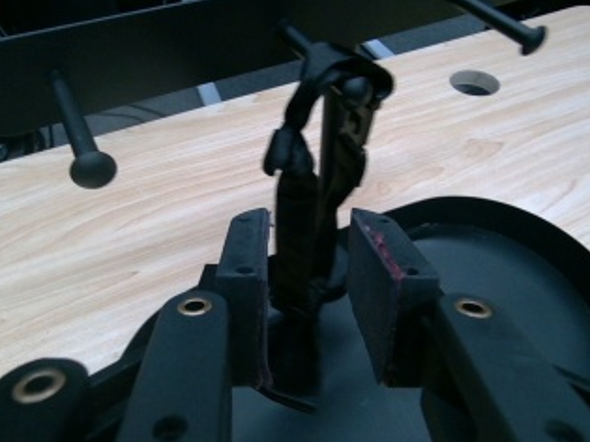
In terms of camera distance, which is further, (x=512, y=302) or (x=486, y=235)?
(x=486, y=235)

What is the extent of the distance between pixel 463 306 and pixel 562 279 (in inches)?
10.03

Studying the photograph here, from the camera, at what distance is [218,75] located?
0.123 metres

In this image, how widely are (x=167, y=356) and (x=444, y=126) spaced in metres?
0.382

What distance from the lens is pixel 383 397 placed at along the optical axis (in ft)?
0.756

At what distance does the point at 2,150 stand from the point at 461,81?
1439 mm

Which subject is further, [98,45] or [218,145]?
[218,145]

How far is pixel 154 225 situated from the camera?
31.2 centimetres

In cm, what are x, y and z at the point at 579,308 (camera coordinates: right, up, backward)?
(17.9, -5.5, -26.7)

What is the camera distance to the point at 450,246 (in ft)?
0.974

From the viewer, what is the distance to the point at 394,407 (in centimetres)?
22.7

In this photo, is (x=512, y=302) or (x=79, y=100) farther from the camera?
(x=512, y=302)

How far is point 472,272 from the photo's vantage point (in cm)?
28.3

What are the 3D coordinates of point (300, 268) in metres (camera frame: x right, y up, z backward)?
(0.002, -0.018, -0.153)

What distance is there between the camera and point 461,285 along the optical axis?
276 mm

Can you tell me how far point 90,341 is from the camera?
0.824ft

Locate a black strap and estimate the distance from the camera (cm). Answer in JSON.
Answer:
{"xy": [298, 212], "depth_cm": 13.4}

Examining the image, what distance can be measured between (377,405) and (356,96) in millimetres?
186
